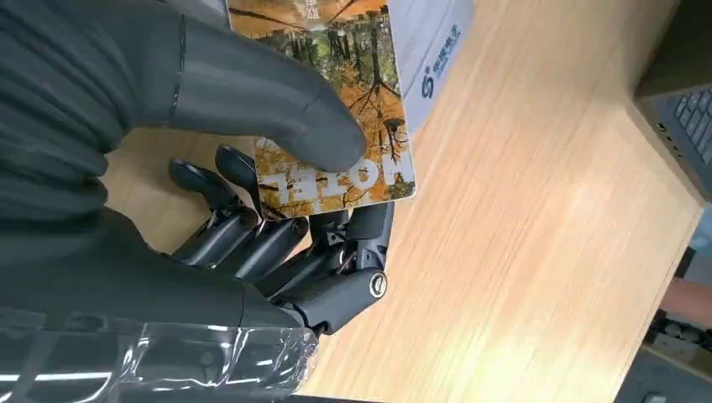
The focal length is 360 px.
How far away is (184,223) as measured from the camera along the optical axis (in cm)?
16.1

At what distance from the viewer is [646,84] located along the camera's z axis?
27.8 centimetres

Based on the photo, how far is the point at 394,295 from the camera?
207 mm
